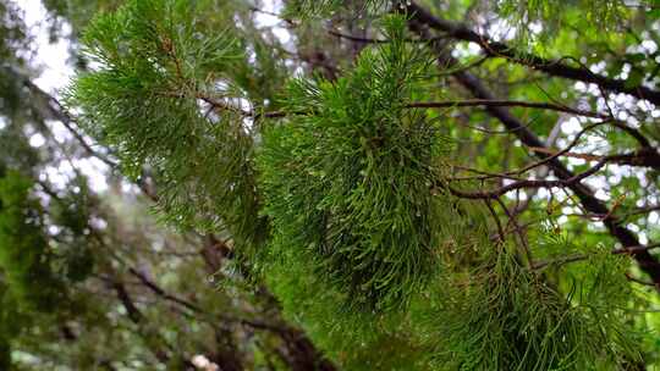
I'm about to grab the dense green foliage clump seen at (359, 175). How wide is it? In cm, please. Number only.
21.8
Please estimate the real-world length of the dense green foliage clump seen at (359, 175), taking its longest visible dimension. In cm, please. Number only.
35.0
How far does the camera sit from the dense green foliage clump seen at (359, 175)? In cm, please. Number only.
116.5
